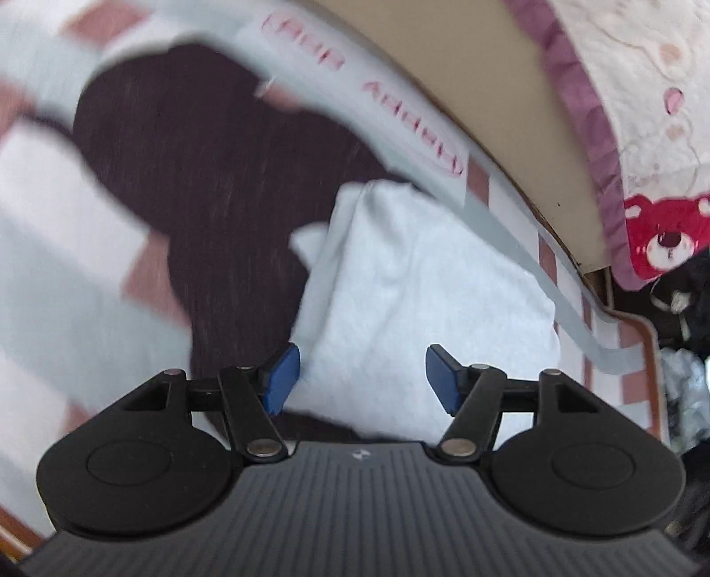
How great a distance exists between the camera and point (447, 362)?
0.121 meters

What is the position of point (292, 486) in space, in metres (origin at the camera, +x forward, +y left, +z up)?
(0.051, 0.012, -0.037)

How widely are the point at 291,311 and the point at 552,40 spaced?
330 millimetres

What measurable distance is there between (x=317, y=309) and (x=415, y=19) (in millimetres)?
298

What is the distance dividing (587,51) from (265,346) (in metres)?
0.373

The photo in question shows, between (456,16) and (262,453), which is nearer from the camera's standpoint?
(262,453)

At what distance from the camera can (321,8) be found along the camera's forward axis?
266 mm

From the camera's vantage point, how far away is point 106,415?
2.39 inches

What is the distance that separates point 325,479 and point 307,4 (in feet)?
1.343

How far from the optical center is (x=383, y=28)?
0.881ft

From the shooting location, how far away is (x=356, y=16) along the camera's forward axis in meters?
0.264

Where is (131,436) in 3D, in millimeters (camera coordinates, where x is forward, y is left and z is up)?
(55, 52, -34)

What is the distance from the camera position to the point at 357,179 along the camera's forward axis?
0.818 feet

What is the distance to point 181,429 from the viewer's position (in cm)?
6.2

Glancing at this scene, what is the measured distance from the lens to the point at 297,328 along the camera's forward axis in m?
0.190

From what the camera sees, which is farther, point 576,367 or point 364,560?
point 576,367

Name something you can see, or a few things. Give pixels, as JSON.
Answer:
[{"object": "checked bed cover", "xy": [66, 213]}, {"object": "dark maroon garment", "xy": [213, 177]}, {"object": "white garment", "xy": [425, 284]}]

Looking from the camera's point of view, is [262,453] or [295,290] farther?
[295,290]
